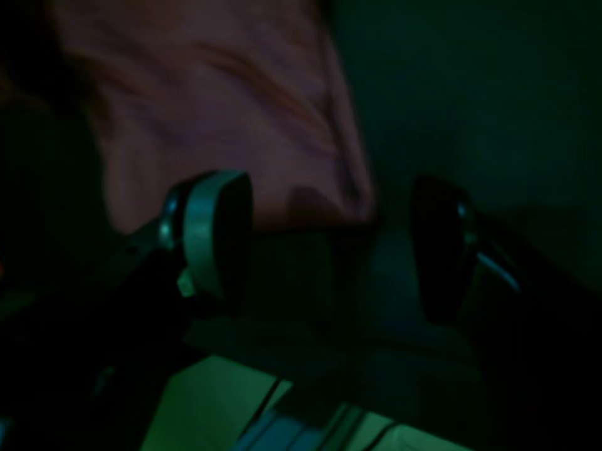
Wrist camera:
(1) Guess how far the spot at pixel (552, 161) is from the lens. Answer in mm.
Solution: The spot at pixel (552, 161) sits about 129 mm away.
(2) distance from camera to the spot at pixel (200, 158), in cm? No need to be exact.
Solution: It's about 23 cm away.
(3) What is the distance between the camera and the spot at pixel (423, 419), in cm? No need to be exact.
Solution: Somewhere near 19 cm.
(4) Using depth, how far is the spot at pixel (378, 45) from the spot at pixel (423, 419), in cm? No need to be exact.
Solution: approx 20 cm
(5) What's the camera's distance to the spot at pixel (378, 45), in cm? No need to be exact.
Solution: About 16 cm from the camera.
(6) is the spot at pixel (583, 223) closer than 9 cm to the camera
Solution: no
